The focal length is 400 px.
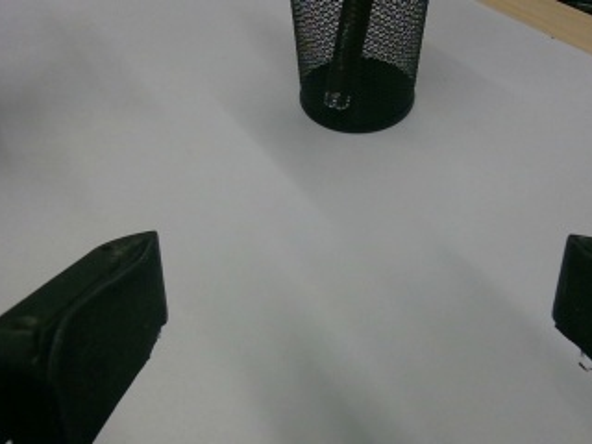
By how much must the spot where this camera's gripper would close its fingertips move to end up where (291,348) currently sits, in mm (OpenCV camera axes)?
(-19, 53, 76)

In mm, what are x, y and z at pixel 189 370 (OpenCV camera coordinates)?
(-48, 68, 187)

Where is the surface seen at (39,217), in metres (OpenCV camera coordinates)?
(-0.153, -0.003, 0.252)

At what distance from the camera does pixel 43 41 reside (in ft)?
1.240

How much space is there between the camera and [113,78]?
335 mm

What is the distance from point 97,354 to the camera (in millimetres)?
65

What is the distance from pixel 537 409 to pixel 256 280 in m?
0.140

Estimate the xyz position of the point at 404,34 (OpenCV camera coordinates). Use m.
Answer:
(0.062, -0.107, 0.225)

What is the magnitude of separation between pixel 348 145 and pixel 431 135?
0.056 metres

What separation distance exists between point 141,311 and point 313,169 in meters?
0.188

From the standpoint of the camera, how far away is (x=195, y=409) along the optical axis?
17.6 cm

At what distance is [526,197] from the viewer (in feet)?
0.736

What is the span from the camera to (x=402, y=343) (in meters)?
0.183

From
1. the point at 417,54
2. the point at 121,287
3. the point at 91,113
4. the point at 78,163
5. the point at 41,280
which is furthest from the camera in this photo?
the point at 91,113

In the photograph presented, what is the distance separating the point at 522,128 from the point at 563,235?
87 mm

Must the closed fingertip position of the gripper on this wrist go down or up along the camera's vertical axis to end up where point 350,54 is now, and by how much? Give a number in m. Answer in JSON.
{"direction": "up", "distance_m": 0.101}

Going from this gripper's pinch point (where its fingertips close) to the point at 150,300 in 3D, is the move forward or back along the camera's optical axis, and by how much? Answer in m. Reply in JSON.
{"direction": "back", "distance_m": 0.032}

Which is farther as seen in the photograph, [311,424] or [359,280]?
[359,280]

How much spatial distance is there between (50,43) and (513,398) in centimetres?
44.5

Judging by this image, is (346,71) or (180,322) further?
(346,71)

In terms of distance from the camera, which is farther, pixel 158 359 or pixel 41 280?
pixel 41 280

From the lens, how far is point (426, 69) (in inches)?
12.01

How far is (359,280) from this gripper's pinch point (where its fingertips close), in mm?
98

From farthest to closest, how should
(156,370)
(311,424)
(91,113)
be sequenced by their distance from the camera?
(91,113)
(156,370)
(311,424)

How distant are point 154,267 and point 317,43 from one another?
0.192m

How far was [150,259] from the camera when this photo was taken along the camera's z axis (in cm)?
7.9

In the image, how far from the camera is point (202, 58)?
342mm
